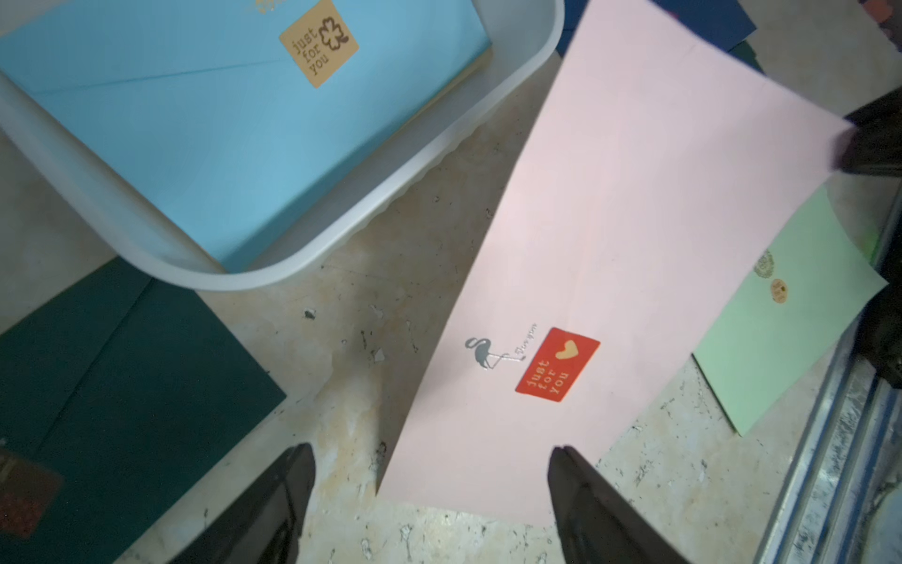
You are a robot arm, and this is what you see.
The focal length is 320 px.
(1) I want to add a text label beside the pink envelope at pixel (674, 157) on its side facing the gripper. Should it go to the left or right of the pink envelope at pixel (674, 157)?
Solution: left
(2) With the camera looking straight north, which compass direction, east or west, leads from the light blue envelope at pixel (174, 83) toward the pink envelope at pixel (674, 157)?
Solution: east
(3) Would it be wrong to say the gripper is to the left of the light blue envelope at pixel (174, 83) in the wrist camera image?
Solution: yes
